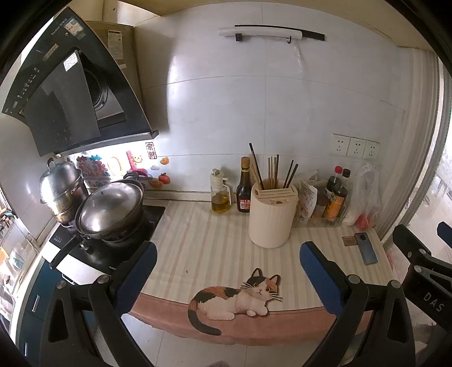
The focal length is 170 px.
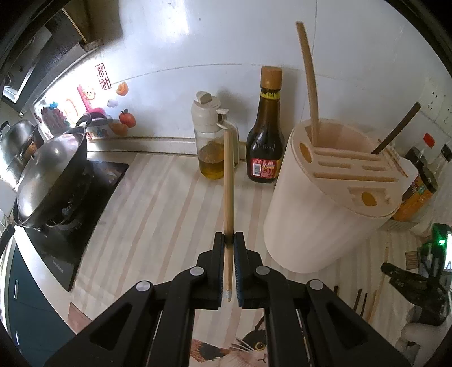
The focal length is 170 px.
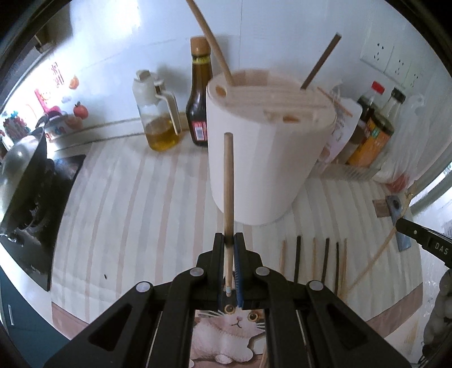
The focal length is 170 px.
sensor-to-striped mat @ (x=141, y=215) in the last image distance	0.279 m
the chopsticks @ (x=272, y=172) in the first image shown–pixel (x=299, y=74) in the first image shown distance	0.328 m
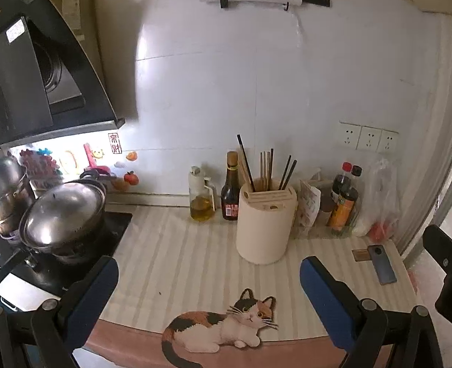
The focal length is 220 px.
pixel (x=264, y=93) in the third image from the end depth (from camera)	0.214 m
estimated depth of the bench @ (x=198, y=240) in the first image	0.586 m
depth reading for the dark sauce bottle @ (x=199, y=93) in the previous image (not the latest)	0.255 m
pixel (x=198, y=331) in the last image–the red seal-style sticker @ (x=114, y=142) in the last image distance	0.600 m
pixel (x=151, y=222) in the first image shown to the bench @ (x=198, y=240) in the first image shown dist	0.228 m
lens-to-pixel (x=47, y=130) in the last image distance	0.511 m
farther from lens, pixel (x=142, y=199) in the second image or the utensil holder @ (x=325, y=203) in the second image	Pixel (x=142, y=199) in the second image
